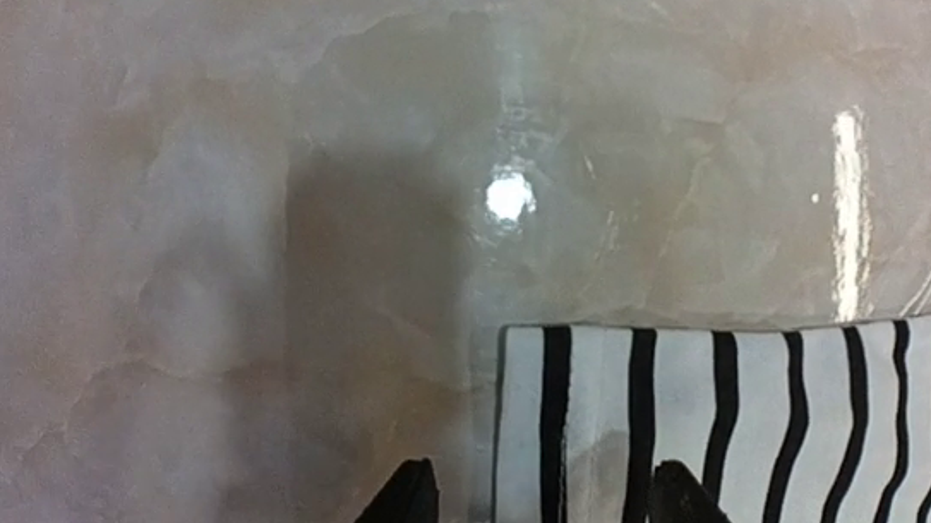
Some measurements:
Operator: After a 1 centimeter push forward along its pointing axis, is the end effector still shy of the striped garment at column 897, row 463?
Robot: yes
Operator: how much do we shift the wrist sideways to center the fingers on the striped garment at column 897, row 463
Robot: right: 9.8 centimeters
